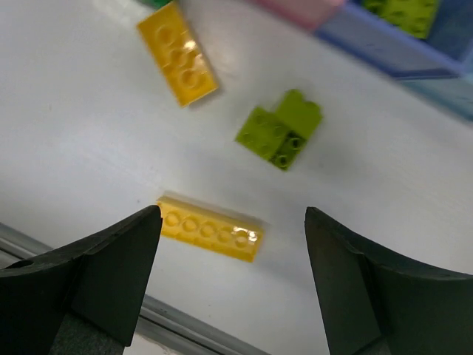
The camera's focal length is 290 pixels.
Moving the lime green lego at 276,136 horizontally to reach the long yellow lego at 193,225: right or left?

left

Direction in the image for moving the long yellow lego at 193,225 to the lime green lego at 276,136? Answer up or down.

up

